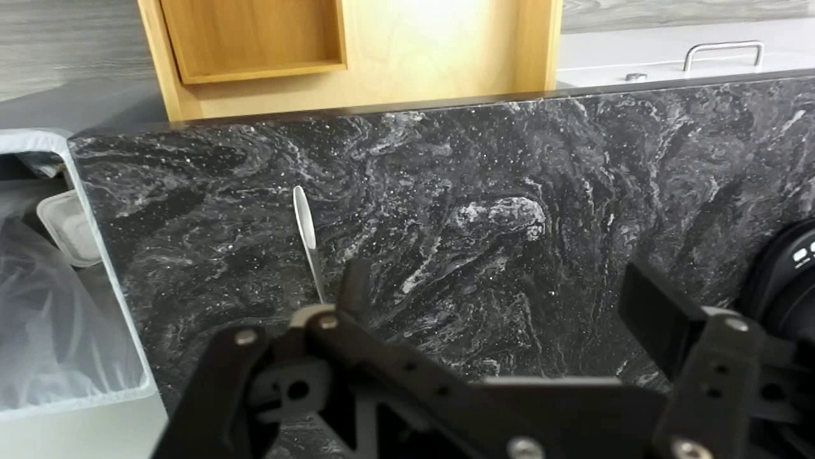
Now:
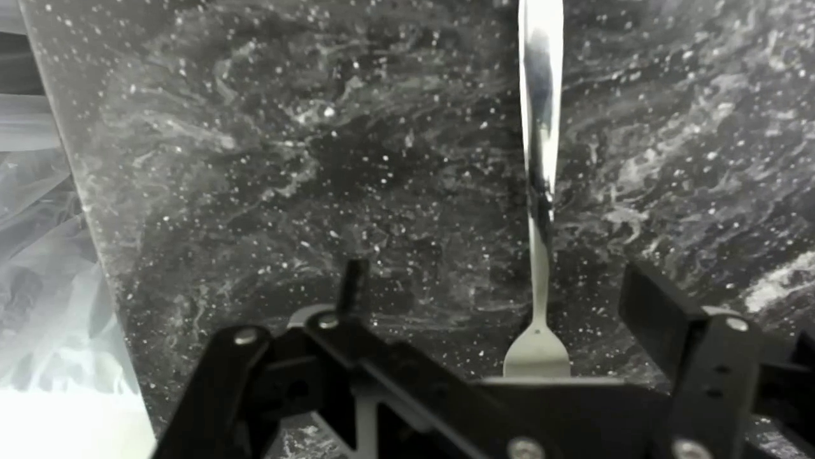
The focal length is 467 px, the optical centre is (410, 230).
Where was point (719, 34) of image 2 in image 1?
[365, 208]
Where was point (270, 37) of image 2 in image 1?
[204, 224]
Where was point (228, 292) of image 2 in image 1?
[193, 319]
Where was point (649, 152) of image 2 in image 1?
[352, 245]
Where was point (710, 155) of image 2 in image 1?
[374, 244]
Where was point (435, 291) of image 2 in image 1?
[283, 304]
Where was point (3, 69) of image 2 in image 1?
out of view
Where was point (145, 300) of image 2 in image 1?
[153, 328]
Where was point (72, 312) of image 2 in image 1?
[36, 348]
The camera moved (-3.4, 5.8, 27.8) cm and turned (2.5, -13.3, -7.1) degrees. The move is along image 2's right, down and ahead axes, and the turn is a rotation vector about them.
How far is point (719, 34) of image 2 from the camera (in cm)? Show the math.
In image 1: (365, 208)
Lens distortion: small
Corrected for the turn = (365, 208) rotated by (-2.5, 13.3, 7.1) degrees = (475, 230)
Shift in x = 475 − 719 = -244 px
Pixels from centre = 475 − 410 = 65 px
Depth = (focal length × move right − pixels from centre × move ahead) / shift = (467 × (-3.4) − 65 × 27.8) / (-244) = (-1587.8 − 1807) / (-244) = -3394.8 / (-244) = 13.9 cm
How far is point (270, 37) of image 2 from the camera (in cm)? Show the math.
In image 1: (204, 224)
Lens distortion: small
Corrected for the turn = (204, 224) rotated by (-2.5, 13.3, 7.1) degrees = (324, 227)
Shift in y = 227 − 37 = 190 px
Pixels from centre = 227 − 230 = -3 px
Depth = (focal length × move down − pixels from centre × move ahead) / shift = (467 × 5.8 − (-3) × 27.8) / 190 = (2708.6 − (-83.4)) / 190 = 2792 / 190 = 14.7 cm
